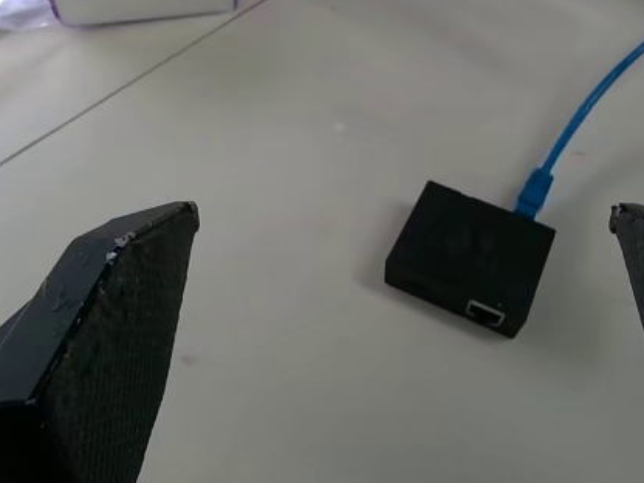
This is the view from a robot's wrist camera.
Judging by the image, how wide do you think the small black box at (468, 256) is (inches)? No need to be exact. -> 2 in or so.
